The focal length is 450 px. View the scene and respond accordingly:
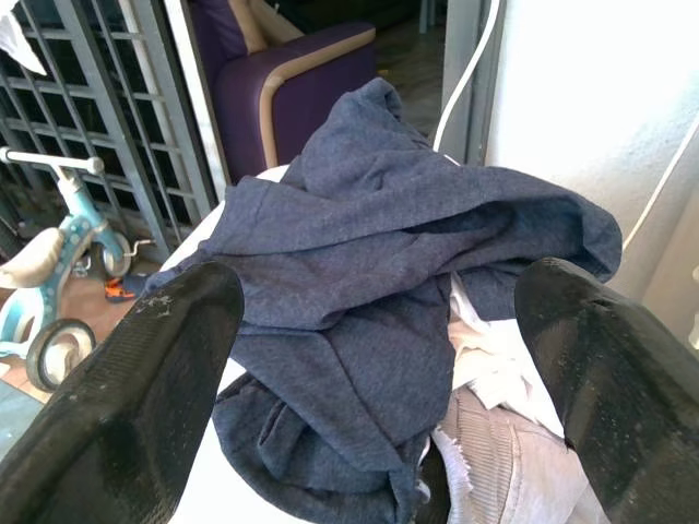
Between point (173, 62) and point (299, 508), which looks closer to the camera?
point (299, 508)

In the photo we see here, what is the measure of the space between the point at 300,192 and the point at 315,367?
111 mm

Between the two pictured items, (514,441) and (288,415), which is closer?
(288,415)

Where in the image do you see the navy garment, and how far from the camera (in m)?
(383, 251), 0.204 m

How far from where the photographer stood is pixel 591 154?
29.58 inches

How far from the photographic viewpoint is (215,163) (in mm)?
1113

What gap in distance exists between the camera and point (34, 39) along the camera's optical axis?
3.358ft

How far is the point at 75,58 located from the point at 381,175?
1092mm

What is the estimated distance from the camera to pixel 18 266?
965mm

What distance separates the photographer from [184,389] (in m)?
0.070

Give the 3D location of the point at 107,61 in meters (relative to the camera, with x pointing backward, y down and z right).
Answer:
(-0.991, -0.450, -0.558)

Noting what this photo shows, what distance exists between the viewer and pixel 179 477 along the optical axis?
0.070m

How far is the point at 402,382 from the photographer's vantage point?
19.1 cm

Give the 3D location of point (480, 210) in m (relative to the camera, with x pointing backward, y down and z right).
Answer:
(-0.202, -0.023, 0.058)

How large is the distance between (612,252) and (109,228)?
1209mm

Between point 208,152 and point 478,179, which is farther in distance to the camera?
point 208,152

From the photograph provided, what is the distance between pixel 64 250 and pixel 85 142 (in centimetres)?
28.5

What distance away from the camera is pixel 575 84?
2.304 feet
